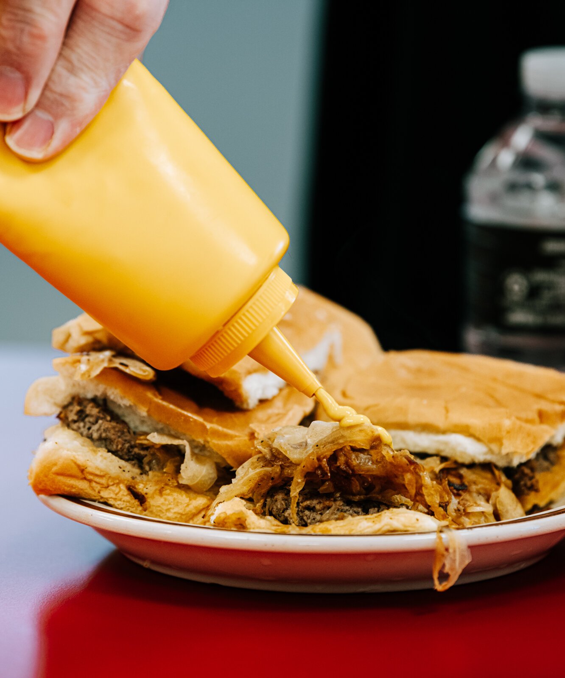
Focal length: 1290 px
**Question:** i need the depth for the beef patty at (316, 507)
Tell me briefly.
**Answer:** Approximately 45.3 centimeters.

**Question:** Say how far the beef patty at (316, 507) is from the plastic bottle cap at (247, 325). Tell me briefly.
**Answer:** It comes to 7.0 centimeters.

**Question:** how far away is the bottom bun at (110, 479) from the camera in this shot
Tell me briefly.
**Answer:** 47.9 centimeters from the camera.

